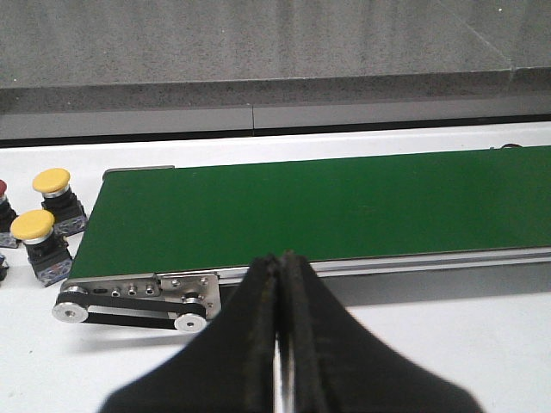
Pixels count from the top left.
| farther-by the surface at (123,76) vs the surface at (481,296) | 17.4 centimeters. |
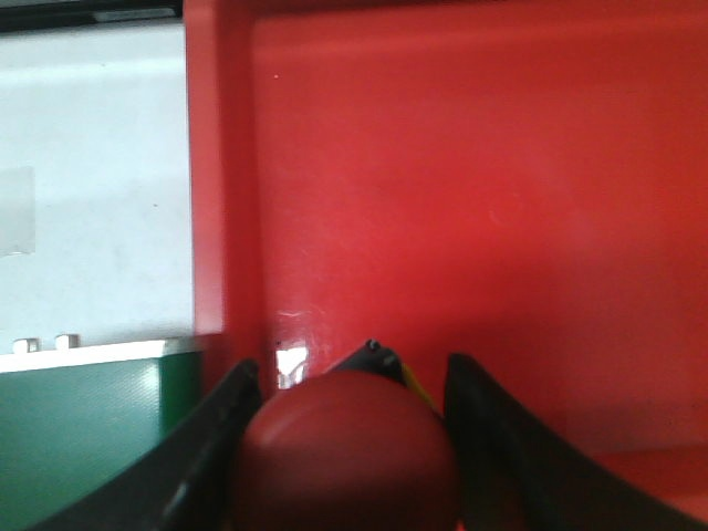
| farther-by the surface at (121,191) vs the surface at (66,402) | 8.2 centimeters. |
